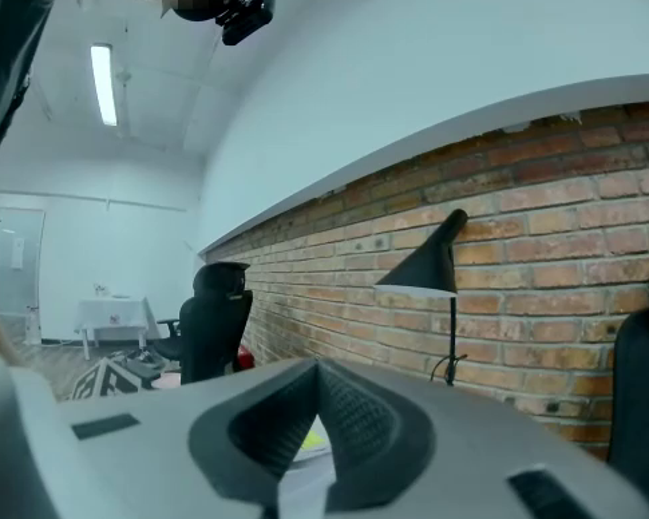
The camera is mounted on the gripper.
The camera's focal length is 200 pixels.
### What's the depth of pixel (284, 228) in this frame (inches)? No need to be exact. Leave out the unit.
43

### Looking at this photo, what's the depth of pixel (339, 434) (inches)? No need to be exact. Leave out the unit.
3

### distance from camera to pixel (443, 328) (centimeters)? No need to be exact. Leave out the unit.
48

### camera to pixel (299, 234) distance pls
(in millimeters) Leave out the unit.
993

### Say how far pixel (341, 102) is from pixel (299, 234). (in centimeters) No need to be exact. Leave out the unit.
61

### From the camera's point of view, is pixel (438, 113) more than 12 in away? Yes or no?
Yes

